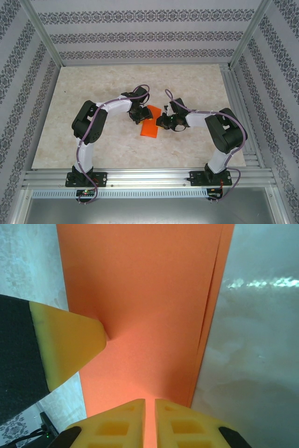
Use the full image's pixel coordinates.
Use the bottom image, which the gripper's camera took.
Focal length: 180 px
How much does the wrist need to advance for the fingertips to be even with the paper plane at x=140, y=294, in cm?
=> 2.9 cm
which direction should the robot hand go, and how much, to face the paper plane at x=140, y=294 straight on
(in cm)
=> 0.5 cm to the left, 5.1 cm up
